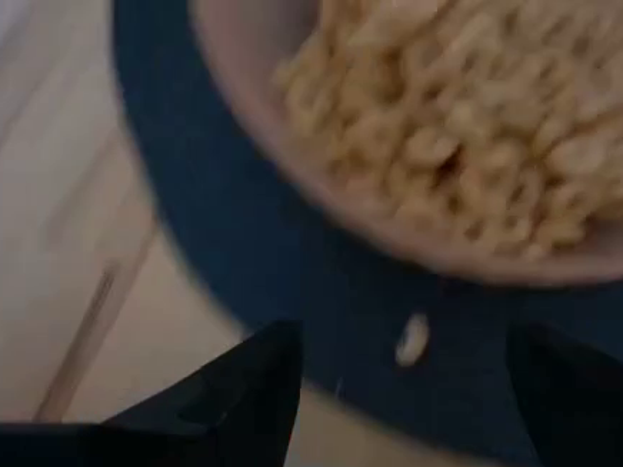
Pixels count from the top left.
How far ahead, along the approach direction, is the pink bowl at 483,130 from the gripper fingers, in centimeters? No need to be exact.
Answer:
4
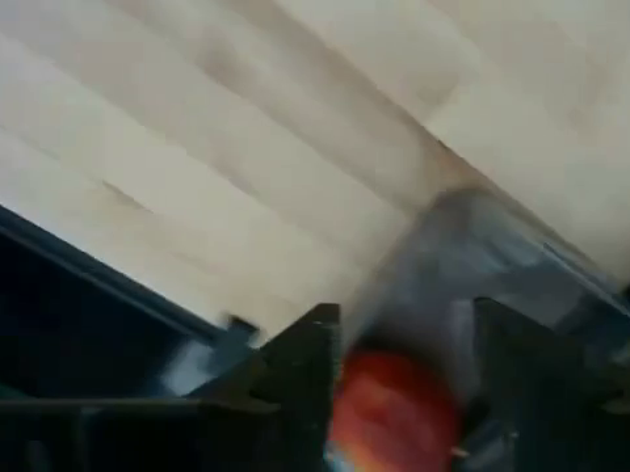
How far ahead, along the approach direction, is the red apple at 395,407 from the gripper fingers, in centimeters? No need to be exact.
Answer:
10
